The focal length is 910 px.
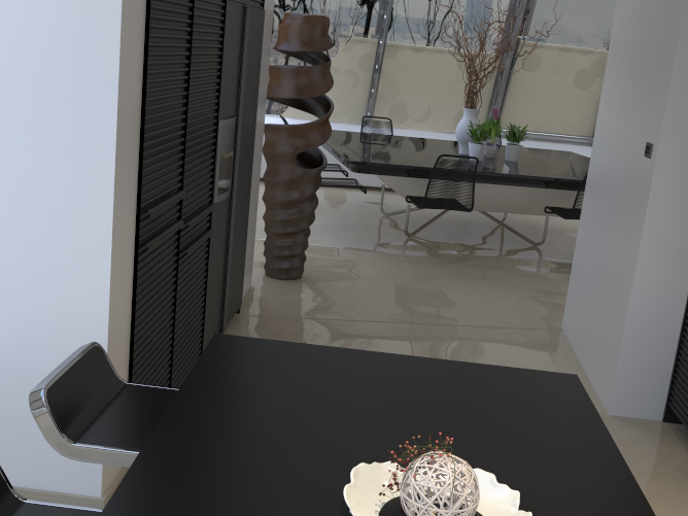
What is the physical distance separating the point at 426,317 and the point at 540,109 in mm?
6236

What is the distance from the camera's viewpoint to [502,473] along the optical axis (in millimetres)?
1850

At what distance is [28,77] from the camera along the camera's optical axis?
9.40ft

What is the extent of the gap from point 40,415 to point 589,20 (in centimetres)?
1018

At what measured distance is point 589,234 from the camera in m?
5.52

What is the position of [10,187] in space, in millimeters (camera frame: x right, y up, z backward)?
(-1067, 224, -2950)

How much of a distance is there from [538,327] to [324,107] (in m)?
2.11

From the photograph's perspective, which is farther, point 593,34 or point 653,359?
point 593,34

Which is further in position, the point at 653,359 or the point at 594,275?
the point at 594,275

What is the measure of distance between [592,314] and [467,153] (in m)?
3.79

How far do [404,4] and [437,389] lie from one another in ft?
29.3

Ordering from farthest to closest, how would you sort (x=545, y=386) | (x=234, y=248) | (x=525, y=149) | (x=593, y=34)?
(x=593, y=34), (x=525, y=149), (x=234, y=248), (x=545, y=386)

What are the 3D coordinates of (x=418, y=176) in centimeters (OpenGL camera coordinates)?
(62, 67, -758)

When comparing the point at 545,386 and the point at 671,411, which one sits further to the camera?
the point at 671,411

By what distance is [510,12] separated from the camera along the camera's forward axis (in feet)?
35.4

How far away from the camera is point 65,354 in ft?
10.0

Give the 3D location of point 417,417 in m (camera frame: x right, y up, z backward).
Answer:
(0.17, -0.37, -2.09)

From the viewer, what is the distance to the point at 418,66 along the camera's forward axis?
430 inches

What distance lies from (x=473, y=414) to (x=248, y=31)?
3.18 meters

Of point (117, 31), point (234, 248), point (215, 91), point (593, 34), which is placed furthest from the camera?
point (593, 34)

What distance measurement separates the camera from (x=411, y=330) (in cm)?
563

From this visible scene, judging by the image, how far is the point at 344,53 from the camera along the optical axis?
1072 cm

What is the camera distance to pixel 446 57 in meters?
10.9
